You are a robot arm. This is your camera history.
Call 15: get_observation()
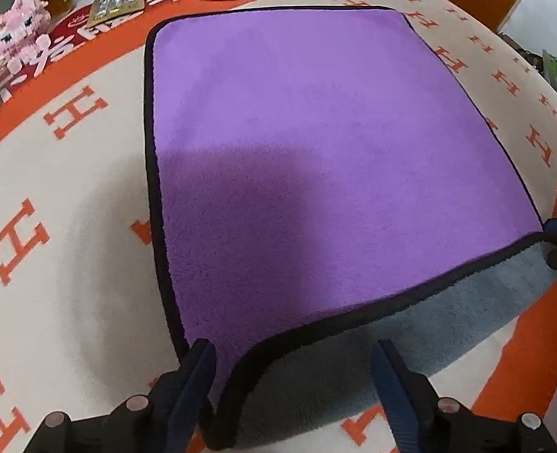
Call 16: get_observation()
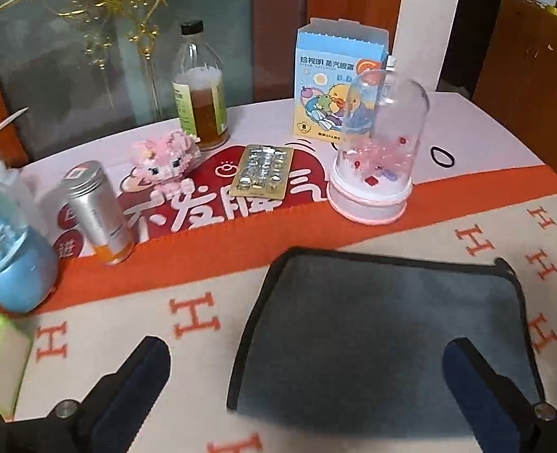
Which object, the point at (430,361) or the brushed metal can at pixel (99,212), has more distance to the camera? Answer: The farther one is the brushed metal can at pixel (99,212).
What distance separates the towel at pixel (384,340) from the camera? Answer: Depth: 10.8 inches.
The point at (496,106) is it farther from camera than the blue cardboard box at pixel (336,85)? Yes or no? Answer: yes
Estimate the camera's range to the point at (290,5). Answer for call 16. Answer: Looks like 20.5 inches.
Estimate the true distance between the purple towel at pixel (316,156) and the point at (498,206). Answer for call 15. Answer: Best guess: 5.8 inches.
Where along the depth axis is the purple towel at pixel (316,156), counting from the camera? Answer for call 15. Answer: It's roughly 7.0 inches from the lens.
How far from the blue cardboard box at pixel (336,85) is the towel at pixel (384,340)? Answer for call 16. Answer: 13.5 inches or so.
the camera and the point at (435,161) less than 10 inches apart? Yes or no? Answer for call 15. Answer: yes
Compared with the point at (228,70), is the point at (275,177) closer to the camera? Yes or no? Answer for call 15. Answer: yes
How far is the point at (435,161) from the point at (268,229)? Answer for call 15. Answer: About 5.3 inches apart.
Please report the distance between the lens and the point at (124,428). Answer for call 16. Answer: Estimated at 2.9 inches.
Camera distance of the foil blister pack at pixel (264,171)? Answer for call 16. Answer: Depth: 17.5 inches.
